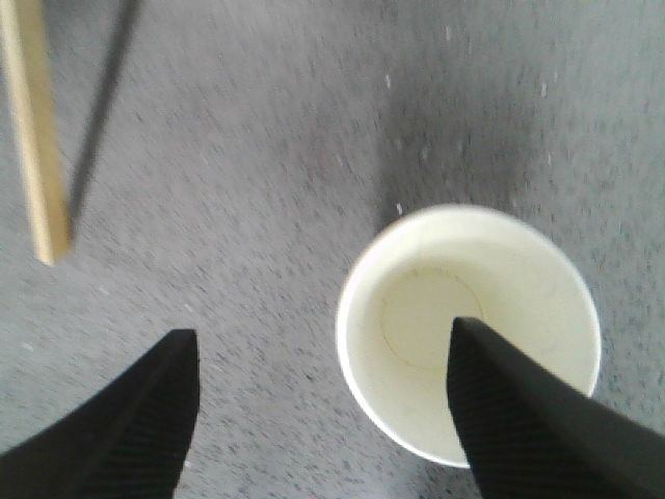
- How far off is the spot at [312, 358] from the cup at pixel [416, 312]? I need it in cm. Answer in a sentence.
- A straight line from the cup at pixel [416, 312] to the spot at [312, 358] would be 7.6 centimetres long.
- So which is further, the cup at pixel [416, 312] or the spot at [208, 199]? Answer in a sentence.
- From the camera's viewpoint, the farther of the cup at pixel [416, 312] and the spot at [208, 199] is the spot at [208, 199].
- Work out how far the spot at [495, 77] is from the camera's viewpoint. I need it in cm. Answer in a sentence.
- Relative to the camera, the spot at [495, 77] sits at a depth of 32.8 centimetres.
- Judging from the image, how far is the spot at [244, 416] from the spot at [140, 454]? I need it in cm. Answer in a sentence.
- The actual distance between the spot at [244, 416] and the spot at [140, 454] is close to 23.9 centimetres.
